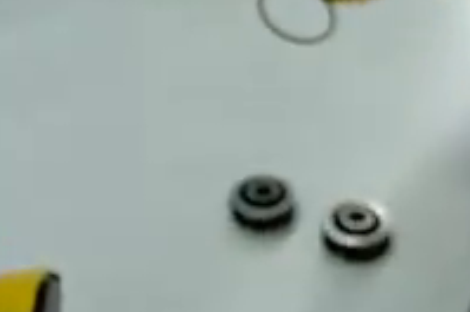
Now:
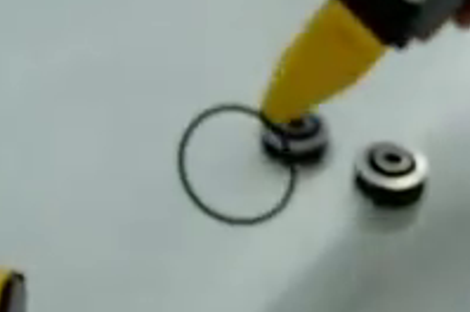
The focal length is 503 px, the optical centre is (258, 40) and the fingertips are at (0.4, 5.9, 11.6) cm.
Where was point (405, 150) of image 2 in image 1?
[368, 208]
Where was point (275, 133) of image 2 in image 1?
[244, 201]
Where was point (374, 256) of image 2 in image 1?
[348, 307]
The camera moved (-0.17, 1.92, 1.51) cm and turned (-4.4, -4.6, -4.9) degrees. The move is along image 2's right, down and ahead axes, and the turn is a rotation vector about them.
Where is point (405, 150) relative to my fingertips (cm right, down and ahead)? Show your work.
In image 1: (368, 208)
Lens distortion: too large to triangulate
Depth ≈ 28.1 cm
Right of the camera ≈ 8.5 cm
Down from the camera ≈ 6.4 cm
Offset = (right, down, depth) − fingertips = (8.5, 6.4, 28.1) − (0.4, 5.9, 11.6) = (8.1, 0.5, 16.5) cm
Between the fingers? no
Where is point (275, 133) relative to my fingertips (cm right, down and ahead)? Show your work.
In image 1: (244, 201)
Lens distortion: too large to triangulate
Depth ≈ 29.7 cm
Right of the camera = (x − centre x) × depth / focal length = (275 − 258) × 29.7 / 503 = 1.0 cm
Down from the camera = (y − centre y) × depth / focal length = (133 − 40) × 29.7 / 503 = 5.5 cm
Offset = (right, down, depth) − fingertips = (1.0, 5.5, 29.7) − (0.4, 5.9, 11.6) = (0.6, -0.4, 18.1) cm
Between the fingers? no
